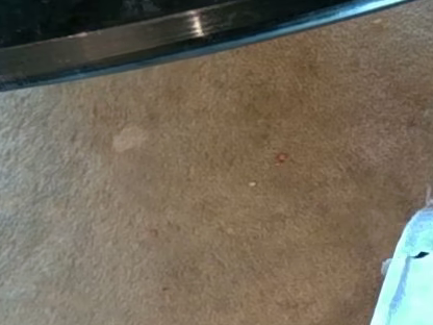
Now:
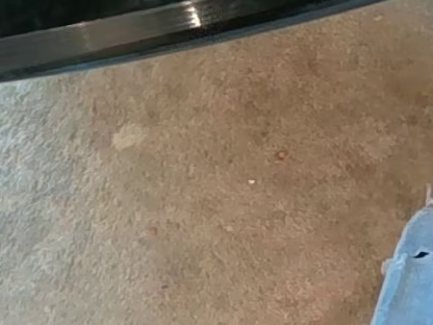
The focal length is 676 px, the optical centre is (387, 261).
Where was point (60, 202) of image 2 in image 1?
[61, 204]
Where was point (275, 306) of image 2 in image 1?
[275, 308]
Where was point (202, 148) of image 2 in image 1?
[202, 150]
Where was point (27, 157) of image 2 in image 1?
[28, 160]
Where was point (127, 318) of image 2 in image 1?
[128, 320]
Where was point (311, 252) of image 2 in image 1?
[311, 254]
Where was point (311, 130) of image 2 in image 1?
[311, 132]
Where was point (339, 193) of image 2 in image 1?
[340, 195]
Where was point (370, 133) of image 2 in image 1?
[370, 136]
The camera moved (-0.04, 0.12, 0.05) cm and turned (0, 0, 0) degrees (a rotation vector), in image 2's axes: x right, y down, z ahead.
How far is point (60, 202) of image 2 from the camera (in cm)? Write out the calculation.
Same point in image 1: (61, 204)
Lens distortion: small
With the camera's turn undone = (61, 204) rotated by (0, 0, 0) degrees = (61, 204)
Shift in y = 204 − 202 = 2 px, too small to triangulate
Depth ≈ 55.7 cm
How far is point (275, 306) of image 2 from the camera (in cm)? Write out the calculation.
Same point in image 1: (275, 308)
Lens distortion: small
With the camera's turn undone = (275, 308) rotated by (0, 0, 0) degrees = (275, 308)
Shift in y = 308 − 306 = 2 px, too small to triangulate
Depth ≈ 56.9 cm
